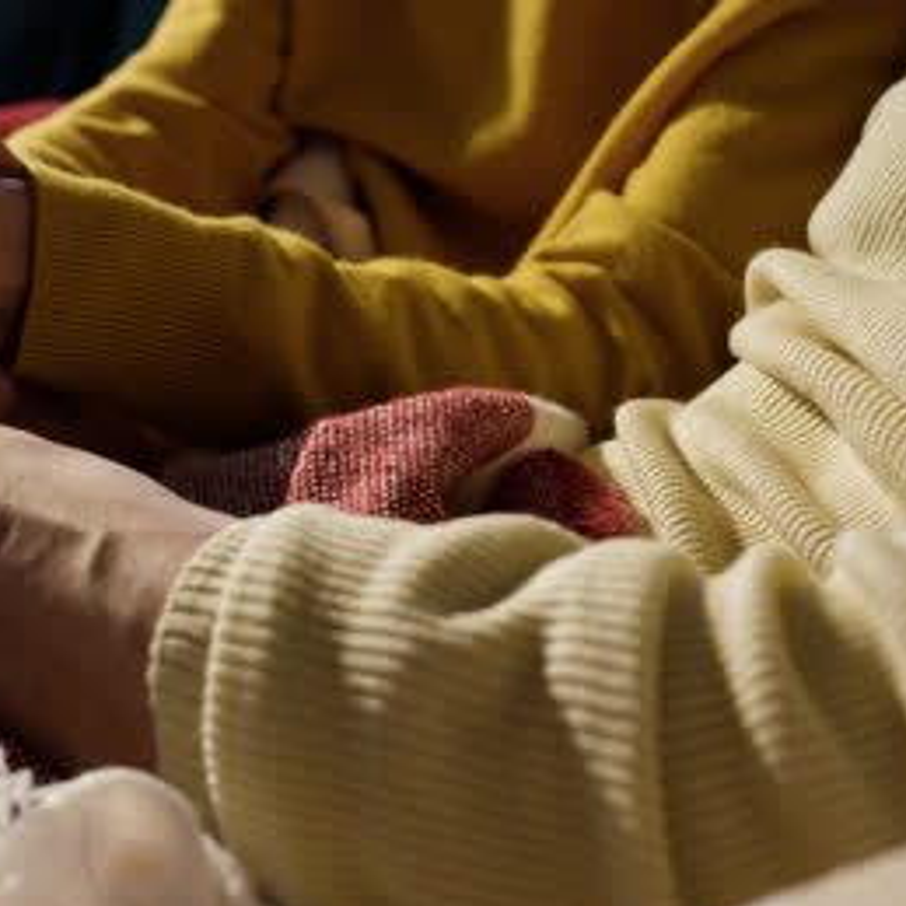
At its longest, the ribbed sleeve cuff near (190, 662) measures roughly 10.0cm.
